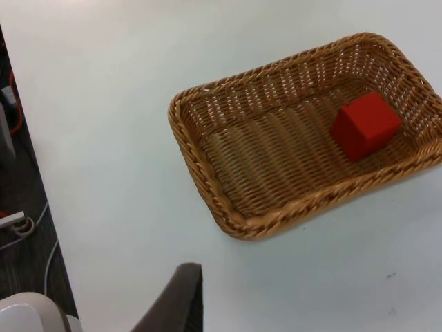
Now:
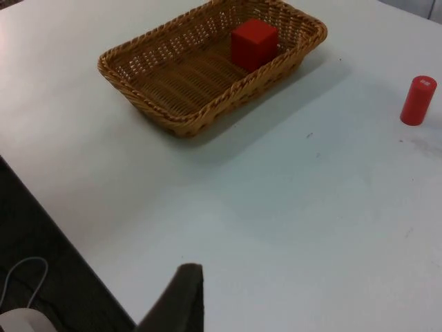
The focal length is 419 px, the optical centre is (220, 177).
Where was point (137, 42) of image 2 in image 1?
[224, 85]
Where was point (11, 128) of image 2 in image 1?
[59, 141]
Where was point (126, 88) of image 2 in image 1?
[191, 156]
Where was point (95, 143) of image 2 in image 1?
[142, 196]
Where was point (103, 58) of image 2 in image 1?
[178, 101]
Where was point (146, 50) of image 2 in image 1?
[232, 94]
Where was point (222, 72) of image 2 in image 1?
[313, 143]
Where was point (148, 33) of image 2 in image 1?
[240, 76]
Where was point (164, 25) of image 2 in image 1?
[263, 68]
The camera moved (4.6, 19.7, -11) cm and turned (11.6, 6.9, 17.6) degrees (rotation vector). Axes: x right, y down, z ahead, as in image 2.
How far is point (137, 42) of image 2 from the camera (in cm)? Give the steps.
In image 1: (224, 85)
Lens distortion: small
With the camera's turn undone = (224, 85) rotated by (-11.6, -6.9, -17.6) degrees = (160, 180)
Shift in y = 180 − 42 = 138 px
Pixels from centre = 180 − 177 = 3 px
Depth = (focal length × move down − pixels from centre × move ahead) ÷ shift = (419 × 19.7 − 3 × (-11)) ÷ 138 = (8254.3 − (-33)) ÷ 138 = 8287.3 ÷ 138 = 60.1 cm
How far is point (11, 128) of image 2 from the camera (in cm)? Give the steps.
In image 1: (59, 141)
Lens distortion: small
With the camera's turn undone = (59, 141) rotated by (-11.6, -6.9, -17.6) degrees = (5, 288)
Shift in y = 288 − 128 = 160 px
Pixels from centre = 288 − 177 = 111 px
Depth = (focal length × move down − pixels from centre × move ahead) ÷ shift = (419 × 19.7 − 111 × (-11)) ÷ 160 = (8254.3 − (-1221)) ÷ 160 = 9475.3 ÷ 160 = 59.2 cm
